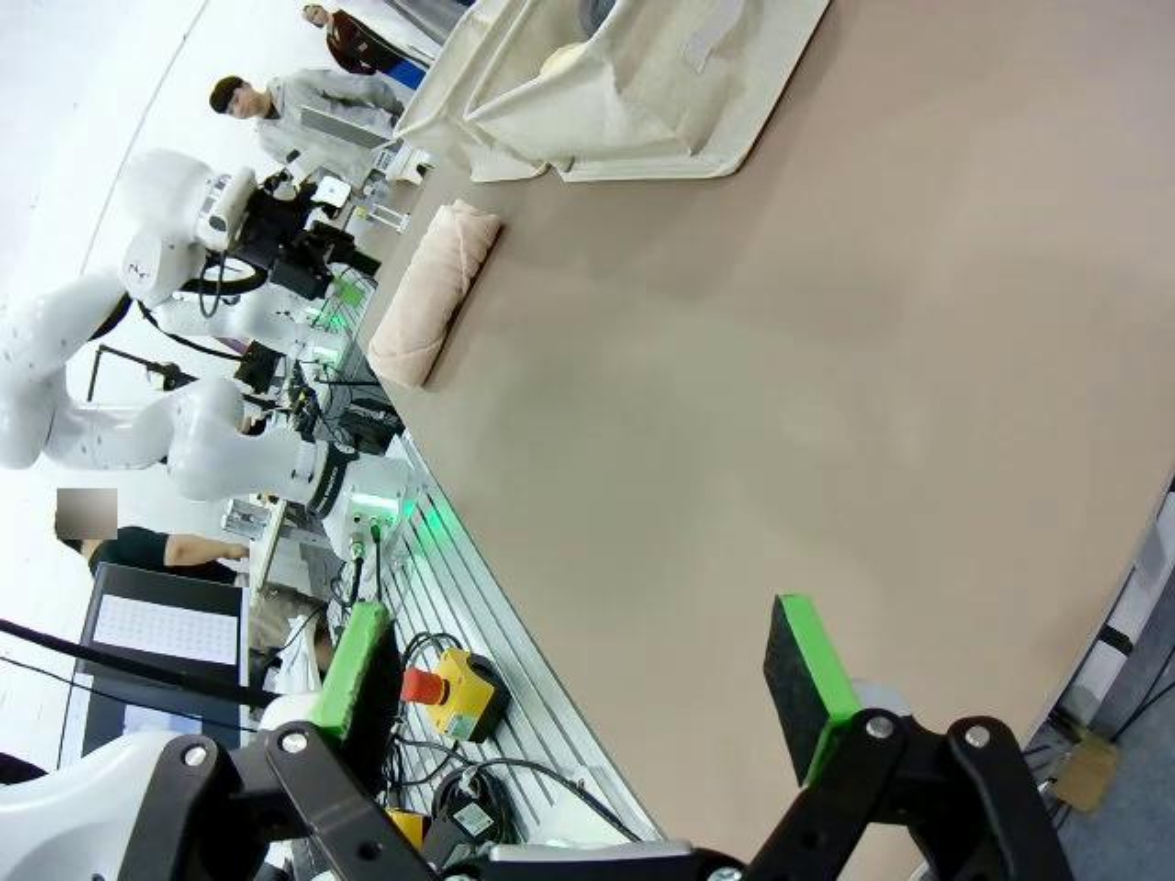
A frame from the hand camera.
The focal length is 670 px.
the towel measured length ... 21.3 cm
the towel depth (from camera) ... 71.0 cm
